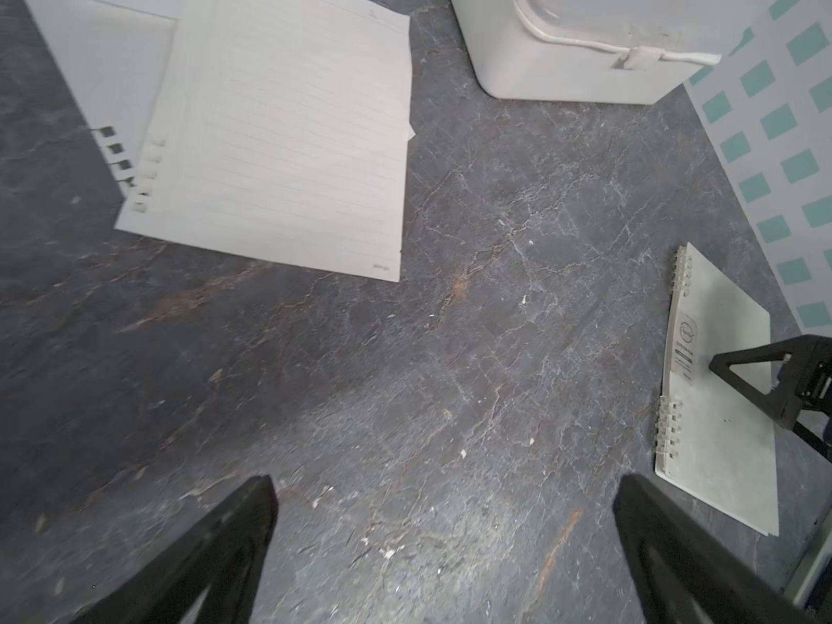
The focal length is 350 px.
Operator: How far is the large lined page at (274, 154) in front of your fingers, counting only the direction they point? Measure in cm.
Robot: approximately 16.7 cm
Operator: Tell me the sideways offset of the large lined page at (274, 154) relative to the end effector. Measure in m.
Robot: left: 0.102 m
